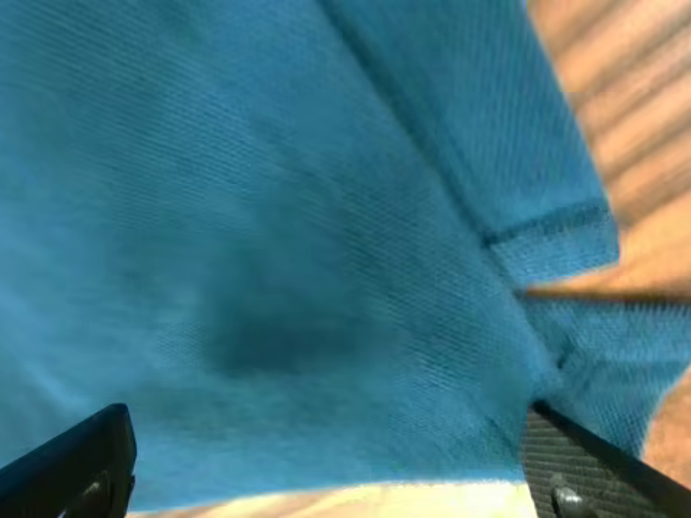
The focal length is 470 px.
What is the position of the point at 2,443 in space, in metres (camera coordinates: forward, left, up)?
(0.128, 0.096, -0.052)

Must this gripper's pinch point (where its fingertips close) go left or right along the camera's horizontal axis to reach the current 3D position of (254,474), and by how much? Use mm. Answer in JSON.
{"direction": "left", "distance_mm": 23}

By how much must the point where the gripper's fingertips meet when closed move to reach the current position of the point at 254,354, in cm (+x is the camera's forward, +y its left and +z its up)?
(0.7, 1.8, 1.4)

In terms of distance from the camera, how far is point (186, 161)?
0.08 m

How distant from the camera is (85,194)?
0.09 meters

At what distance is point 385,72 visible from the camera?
0.223 ft

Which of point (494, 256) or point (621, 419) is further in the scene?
point (621, 419)

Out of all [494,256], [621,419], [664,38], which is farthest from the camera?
[621,419]

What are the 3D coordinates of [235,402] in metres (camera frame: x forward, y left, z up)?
(0.111, 0.026, -0.034)

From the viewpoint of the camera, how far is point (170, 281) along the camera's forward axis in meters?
0.10

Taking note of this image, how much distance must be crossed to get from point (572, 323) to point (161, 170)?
0.269 feet

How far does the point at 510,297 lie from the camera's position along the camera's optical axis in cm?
8.8

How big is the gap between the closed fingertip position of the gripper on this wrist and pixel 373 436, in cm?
1.8

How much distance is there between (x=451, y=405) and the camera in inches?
3.97

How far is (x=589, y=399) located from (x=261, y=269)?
0.08m

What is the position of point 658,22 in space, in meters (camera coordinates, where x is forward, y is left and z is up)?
(0.062, -0.041, 0.031)

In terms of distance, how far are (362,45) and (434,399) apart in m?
0.07

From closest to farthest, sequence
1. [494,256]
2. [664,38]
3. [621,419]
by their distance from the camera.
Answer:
[664,38] < [494,256] < [621,419]

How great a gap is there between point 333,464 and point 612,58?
0.10 m

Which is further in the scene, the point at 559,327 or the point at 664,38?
the point at 559,327

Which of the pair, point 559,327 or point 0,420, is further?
point 0,420

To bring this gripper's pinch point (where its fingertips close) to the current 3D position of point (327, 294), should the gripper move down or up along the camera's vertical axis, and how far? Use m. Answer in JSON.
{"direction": "up", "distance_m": 0.028}

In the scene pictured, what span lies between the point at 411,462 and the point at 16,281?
0.10 meters

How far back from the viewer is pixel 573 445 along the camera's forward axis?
7.7cm

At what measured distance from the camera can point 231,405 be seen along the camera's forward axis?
11.1cm

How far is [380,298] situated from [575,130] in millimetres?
43

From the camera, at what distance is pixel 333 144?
0.07 meters
